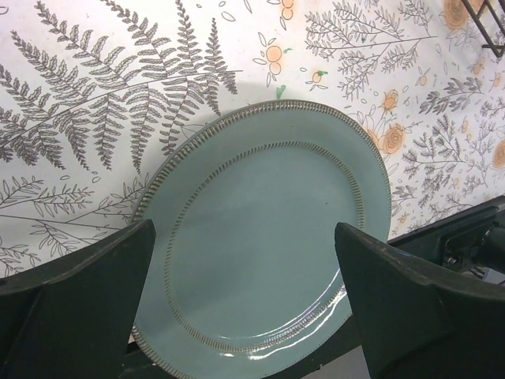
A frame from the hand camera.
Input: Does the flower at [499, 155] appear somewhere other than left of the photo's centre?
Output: yes
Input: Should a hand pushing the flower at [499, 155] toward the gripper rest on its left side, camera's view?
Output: no
